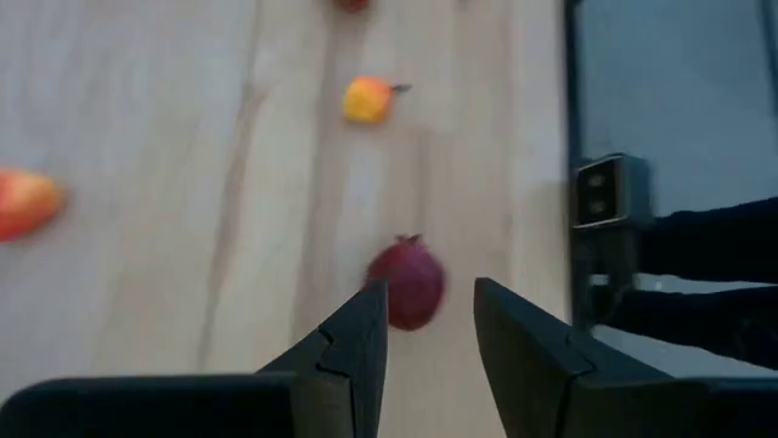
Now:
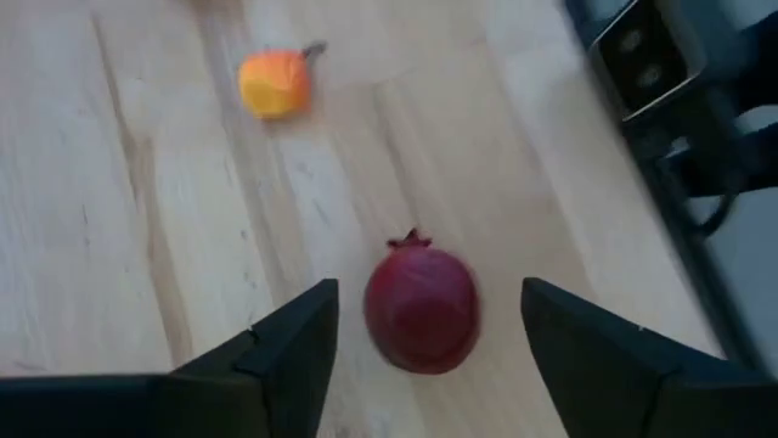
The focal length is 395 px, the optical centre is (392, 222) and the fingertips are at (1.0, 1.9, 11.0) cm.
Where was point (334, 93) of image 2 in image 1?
[401, 123]
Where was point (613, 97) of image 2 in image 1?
[572, 210]
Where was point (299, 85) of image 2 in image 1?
[384, 108]
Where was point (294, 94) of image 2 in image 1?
[379, 113]
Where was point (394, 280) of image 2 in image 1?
[398, 259]
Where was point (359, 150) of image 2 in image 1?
[400, 168]
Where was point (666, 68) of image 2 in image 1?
[608, 206]
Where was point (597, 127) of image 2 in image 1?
[556, 224]
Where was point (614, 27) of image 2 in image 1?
[591, 167]
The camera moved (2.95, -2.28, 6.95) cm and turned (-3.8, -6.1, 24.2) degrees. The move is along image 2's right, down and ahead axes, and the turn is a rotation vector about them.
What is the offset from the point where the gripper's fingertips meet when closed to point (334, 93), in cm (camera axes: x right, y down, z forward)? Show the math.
Same point in image 1: (401, 123)
Lens distortion: small
Without the rotation = (401, 123) rotated by (3.8, 6.1, -24.2) degrees = (395, 91)
Shift in x = 395 - 334 = 61 px
Pixels from centre = 395 - 392 = 3 px
Depth = (focal length * move right - pixels from centre * move ahead) / shift = (395 * 2.95 - 3 * 6.95) / 61 = (1165.25 - 20.85) / 61 = 1144.4 / 61 = 18.8 cm
Right of the camera = (x - centre x) * depth / focal length = (334 - 392) * 18.8 / 395 = -2.8 cm
Down from the camera = (y - centre y) * depth / focal length = (93 - 222) * 18.8 / 395 = -6.1 cm
From the fingertips = (right, down, depth) - fingertips = (-2.8, -6.1, 18.8) - (1.0, 1.9, 11.0) = (-3.8, -8.0, 7.8) cm
Would the fingertips close on that exact spot? no
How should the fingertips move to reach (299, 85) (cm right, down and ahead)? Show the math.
Same point in image 1: (384, 108)
Lens distortion: small
Without the rotation = (384, 108) rotated by (3.8, 6.1, -24.2) degrees = (373, 85)
Shift in x = 373 - 299 = 74 px
Pixels from centre = 373 - 392 = -19 px
Depth = (focal length * move right - pixels from centre * move ahead) / shift = (395 * 2.95 - (-19) * 6.95) / 74 = (1165.25 - (-132.05)) / 74 = 1297.3 / 74 = 17.5 cm
Right of the camera = (x - centre x) * depth / focal length = (299 - 392) * 17.5 / 395 = -4.1 cm
Down from the camera = (y - centre y) * depth / focal length = (85 - 222) * 17.5 / 395 = -6.1 cm
From the fingertips = (right, down, depth) - fingertips = (-4.1, -6.1, 17.5) - (1.0, 1.9, 11.0) = (-5.1, -8.0, 6.5) cm
Would the fingertips close on that exact spot? no
